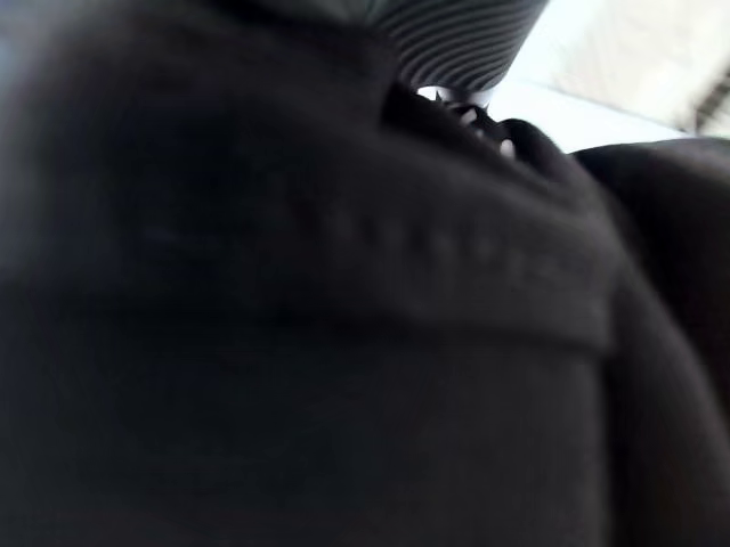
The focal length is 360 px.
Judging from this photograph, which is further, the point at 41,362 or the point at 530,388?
the point at 530,388

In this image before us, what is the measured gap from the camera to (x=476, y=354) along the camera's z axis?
78mm

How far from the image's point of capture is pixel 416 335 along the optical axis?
7.6cm

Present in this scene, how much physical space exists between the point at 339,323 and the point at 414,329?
16mm

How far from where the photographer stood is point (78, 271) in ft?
0.21

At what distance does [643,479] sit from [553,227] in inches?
2.44

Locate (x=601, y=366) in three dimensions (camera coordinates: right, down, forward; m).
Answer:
(0.062, 0.018, 0.088)

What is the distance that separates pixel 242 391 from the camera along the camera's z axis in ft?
0.22

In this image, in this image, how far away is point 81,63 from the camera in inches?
2.46

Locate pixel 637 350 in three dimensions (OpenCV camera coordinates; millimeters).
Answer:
(71, 15, 89)

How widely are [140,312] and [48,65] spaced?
0.04 meters

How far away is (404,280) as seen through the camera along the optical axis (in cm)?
7.5

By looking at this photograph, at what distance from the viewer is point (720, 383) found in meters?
0.09

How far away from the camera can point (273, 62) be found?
0.07 metres

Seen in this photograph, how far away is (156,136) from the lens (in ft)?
0.21

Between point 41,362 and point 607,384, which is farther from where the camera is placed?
point 607,384

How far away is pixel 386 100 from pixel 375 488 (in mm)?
83

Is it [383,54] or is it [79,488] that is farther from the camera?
[383,54]

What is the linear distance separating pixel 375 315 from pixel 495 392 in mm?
31

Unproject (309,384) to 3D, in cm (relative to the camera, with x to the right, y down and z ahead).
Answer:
(-0.7, 1.8, 6.9)

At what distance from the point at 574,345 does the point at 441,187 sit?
1.94 inches
